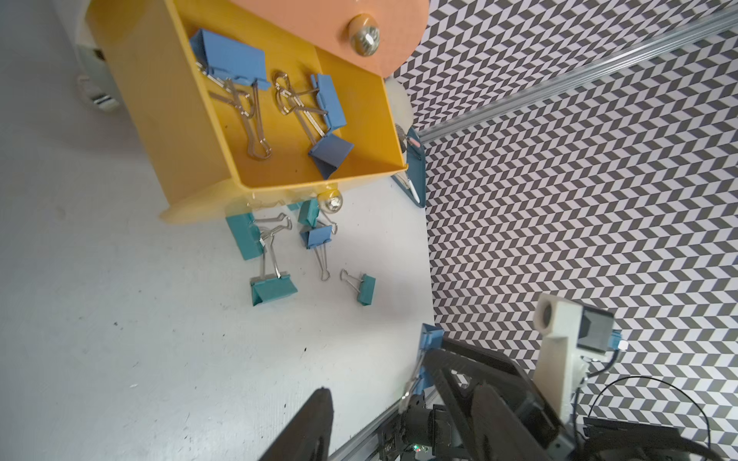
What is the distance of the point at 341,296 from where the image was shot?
0.448m

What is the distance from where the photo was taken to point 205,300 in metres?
0.266

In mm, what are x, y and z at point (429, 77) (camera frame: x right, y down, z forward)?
(111, -415, 684)

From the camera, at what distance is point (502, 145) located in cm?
81.0

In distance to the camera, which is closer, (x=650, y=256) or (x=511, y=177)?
(x=650, y=256)

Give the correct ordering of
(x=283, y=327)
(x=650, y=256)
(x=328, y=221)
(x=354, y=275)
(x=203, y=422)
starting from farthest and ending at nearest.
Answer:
(x=650, y=256) → (x=354, y=275) → (x=328, y=221) → (x=283, y=327) → (x=203, y=422)

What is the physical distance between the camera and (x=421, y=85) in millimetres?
708

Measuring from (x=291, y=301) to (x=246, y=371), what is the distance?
0.308 ft

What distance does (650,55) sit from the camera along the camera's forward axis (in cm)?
64.1

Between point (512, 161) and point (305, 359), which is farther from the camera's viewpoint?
point (512, 161)

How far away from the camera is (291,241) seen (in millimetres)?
371

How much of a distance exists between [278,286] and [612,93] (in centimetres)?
91.8

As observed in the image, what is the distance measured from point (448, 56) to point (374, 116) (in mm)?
458

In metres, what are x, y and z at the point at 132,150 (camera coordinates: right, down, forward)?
(-0.229, -0.079, 0.231)

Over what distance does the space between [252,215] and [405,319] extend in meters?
0.440

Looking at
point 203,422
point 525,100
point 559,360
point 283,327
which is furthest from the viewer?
point 525,100

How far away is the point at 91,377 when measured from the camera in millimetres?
194

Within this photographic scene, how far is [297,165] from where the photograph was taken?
26.3 cm

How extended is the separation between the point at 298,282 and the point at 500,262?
0.644m

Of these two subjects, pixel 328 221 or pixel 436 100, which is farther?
pixel 436 100

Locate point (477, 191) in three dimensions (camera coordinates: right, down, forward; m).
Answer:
(0.294, -0.160, 0.844)

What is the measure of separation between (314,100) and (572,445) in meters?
0.369

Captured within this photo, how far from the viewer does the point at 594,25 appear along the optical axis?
584 mm
